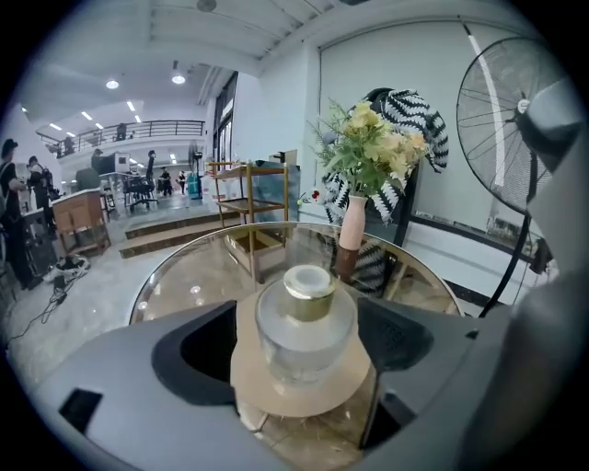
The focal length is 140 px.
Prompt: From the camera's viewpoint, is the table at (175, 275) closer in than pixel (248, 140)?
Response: yes

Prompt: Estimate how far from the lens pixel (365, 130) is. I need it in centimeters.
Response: Roughly 18.9 cm from the viewpoint.

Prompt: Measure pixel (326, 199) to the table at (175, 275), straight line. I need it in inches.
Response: Around 29.8 in.

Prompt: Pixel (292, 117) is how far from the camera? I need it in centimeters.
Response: Maybe 135.3 cm.

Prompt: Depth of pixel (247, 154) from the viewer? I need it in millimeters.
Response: 2230 mm, roughly.

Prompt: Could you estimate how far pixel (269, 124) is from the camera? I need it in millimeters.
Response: 1663 mm.

